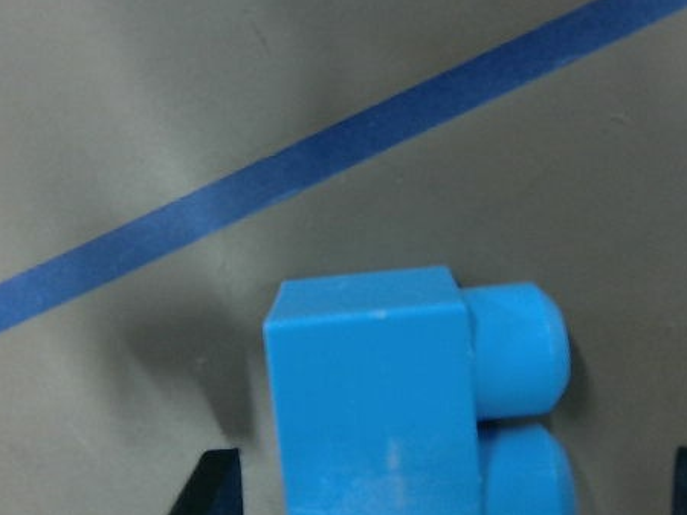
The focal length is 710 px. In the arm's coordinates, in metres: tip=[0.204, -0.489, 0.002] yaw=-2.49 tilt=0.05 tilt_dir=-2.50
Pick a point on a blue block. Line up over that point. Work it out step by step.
Blue block: pixel (371, 419)
Going straight down, the gripper lands at: (462, 461)
Error right in the picture ≈ -0.019 m
Error up in the picture ≈ 0.022 m
Picture right, in the arm's axes = (cos(yaw), sin(yaw)) = (cos(-2.49), sin(-2.49)) = (-0.795, -0.606)
Picture up, in the arm's axes = (-sin(yaw), cos(yaw)) = (0.606, -0.795)
Move = error right × picture right + error up × picture up = -0.019 × (-0.795, -0.606) + 0.022 × (0.606, -0.795) = (0.028, -0.006) m
Goal = tip + move = (0.204, -0.489) + (0.028, -0.006) = (0.232, -0.495) m
Length of the move = √(0.028² + (-0.006)²) = 0.029 m
Lined up before moving (within 0.02 m)? 0.029 ≥ 0.02, so no
